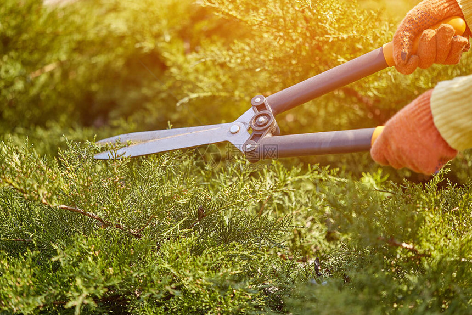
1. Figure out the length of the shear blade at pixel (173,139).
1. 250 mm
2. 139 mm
1. 250 mm
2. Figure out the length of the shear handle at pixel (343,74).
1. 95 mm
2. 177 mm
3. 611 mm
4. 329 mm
4. 329 mm
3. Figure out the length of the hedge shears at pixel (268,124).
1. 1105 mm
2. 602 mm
2. 602 mm
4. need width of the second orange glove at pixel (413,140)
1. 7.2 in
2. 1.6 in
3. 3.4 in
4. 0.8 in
3. 3.4 in
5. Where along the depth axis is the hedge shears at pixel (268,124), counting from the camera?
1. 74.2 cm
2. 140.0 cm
1. 74.2 cm
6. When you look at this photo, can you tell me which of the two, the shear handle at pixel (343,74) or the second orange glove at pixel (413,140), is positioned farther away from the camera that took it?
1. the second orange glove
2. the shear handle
2. the shear handle
